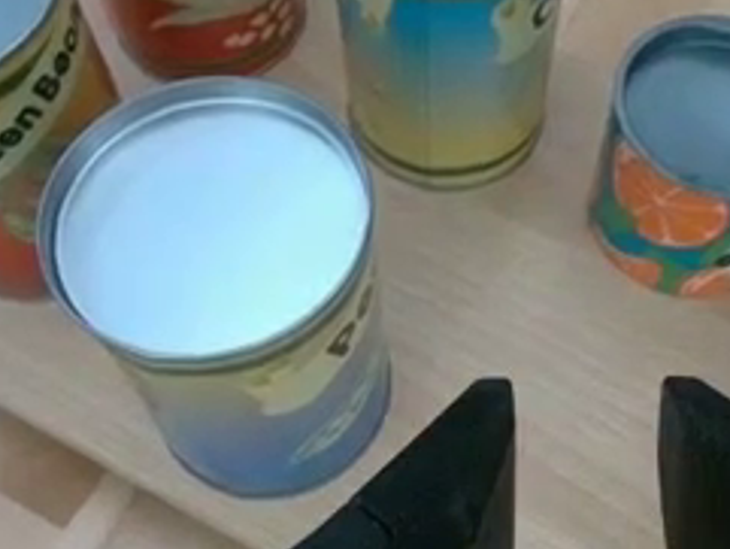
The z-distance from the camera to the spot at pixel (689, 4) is 42.3 cm.
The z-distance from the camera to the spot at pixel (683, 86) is 27.7 cm.
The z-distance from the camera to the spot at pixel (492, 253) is 31.9 cm.
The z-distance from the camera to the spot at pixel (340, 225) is 20.6 cm.
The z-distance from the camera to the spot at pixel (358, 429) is 26.7 cm.
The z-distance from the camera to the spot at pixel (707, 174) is 26.2 cm.
